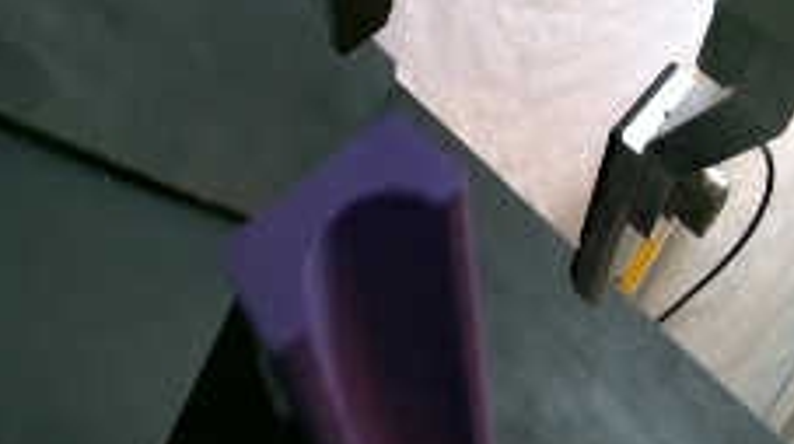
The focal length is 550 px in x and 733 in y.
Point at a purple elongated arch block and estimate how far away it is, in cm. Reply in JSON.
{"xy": [358, 288], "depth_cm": 16.0}
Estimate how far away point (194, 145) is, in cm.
41.6
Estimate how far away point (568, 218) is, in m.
0.628
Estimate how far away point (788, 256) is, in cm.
51.2
